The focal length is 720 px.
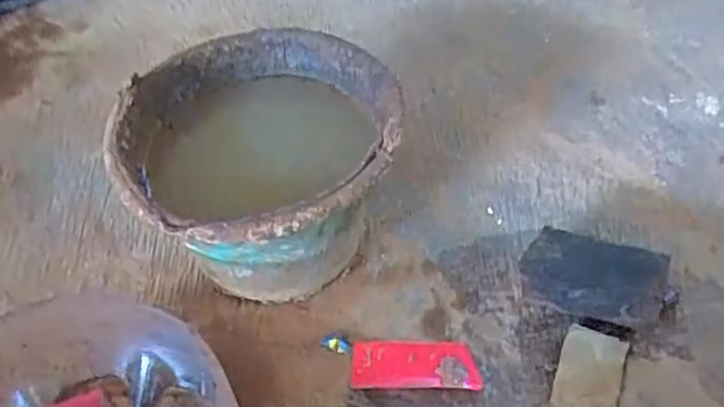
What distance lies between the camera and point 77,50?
3.397ft

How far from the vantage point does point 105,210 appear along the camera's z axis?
2.563 ft

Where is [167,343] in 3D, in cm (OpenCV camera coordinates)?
(-15.7, 11.3, 58.3)

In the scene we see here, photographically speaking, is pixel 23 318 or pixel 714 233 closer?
pixel 23 318

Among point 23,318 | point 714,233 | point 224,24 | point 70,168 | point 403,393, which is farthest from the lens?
point 224,24

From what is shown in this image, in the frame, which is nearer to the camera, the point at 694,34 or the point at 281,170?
the point at 281,170

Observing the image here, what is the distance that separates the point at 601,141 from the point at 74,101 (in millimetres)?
657

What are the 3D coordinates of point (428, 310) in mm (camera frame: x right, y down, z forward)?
(61, 99, 668)

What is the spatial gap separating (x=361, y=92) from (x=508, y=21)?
403 mm

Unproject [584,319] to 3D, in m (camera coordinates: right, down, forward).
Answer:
(0.198, 0.104, 0.645)

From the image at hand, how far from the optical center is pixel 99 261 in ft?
2.441

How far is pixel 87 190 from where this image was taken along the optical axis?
2.663ft

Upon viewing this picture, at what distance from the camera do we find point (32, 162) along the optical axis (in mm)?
858

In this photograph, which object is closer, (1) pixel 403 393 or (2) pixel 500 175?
(1) pixel 403 393

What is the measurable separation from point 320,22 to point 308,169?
372 millimetres

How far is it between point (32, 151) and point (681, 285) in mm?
736

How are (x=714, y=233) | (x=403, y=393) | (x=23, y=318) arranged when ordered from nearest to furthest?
(x=23, y=318) < (x=403, y=393) < (x=714, y=233)

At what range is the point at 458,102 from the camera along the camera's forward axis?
85.4 centimetres

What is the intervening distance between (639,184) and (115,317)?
540 mm

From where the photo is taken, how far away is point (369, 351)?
64.1 centimetres

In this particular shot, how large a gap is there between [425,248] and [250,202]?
0.602ft

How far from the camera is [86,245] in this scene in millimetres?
762

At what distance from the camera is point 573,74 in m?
0.869
